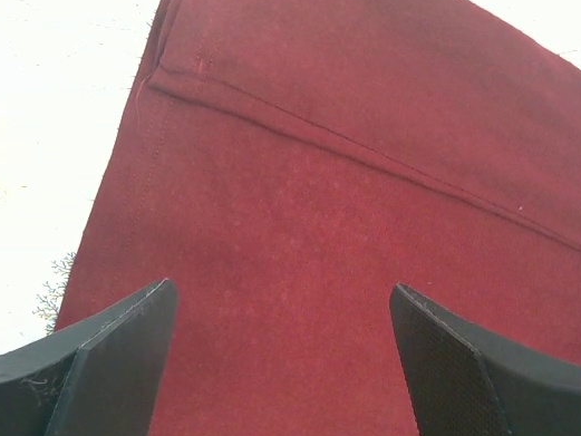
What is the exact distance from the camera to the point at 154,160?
0.21 meters

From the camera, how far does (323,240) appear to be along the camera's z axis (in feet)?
0.79

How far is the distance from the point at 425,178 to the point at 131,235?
165 millimetres

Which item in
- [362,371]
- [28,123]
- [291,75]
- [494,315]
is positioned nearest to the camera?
[28,123]

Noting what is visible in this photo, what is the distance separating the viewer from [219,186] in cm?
22.4

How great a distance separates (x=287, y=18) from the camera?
224mm

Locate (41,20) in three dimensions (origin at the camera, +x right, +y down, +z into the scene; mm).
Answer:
(-112, -89, 198)

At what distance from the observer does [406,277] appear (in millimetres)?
258

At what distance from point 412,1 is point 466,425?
0.23 meters

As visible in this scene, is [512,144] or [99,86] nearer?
[99,86]

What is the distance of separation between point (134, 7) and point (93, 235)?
4.33 inches

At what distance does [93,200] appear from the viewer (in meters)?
0.21

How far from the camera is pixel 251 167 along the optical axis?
22.8 centimetres

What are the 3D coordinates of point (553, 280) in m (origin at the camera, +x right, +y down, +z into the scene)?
(0.174, 0.042, 0.288)

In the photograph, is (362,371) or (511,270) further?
(511,270)

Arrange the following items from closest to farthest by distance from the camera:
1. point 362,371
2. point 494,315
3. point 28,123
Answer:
point 28,123
point 362,371
point 494,315

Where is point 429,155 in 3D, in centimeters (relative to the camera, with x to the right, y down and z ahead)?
(8.0, -3.6, 25.4)

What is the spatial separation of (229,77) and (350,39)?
69 millimetres

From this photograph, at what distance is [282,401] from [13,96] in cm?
20.5

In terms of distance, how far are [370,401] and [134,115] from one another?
20.7 cm

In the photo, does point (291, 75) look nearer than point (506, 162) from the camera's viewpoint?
Yes

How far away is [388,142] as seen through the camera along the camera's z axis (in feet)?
0.81

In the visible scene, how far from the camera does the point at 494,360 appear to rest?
0.08 meters
